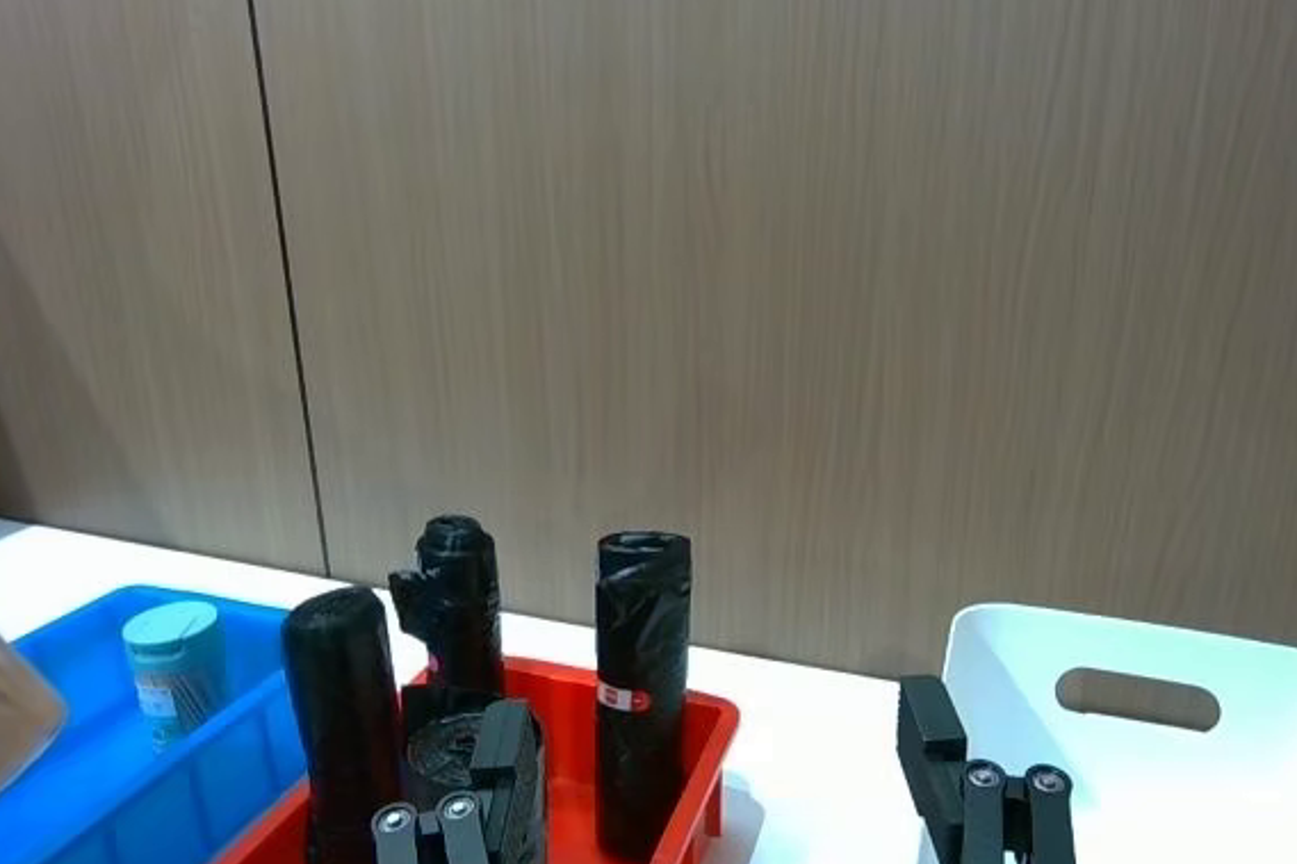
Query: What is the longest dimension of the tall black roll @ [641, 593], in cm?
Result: Best guess, 16.5 centimeters.
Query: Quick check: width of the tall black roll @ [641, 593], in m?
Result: 0.041 meters, roughly.
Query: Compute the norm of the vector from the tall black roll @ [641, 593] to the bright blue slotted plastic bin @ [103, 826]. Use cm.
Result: I'd say 25.1 centimeters.
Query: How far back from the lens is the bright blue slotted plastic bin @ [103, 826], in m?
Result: Maybe 0.383 meters.
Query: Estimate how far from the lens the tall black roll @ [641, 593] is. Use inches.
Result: The depth is 16.3 inches.
